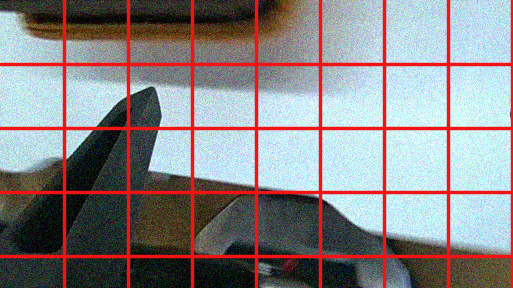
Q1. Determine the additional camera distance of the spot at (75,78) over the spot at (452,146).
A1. About 167 millimeters.

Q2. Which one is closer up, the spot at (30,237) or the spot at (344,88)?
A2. The spot at (30,237) is closer to the camera.

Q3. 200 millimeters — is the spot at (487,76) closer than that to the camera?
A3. No

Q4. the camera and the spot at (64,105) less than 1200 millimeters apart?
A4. Yes

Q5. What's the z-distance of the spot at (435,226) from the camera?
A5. Roughly 401 millimeters.

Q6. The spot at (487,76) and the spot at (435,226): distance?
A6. Roughly 138 millimeters.

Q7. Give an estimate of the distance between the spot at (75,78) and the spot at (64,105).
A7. Around 33 millimeters.

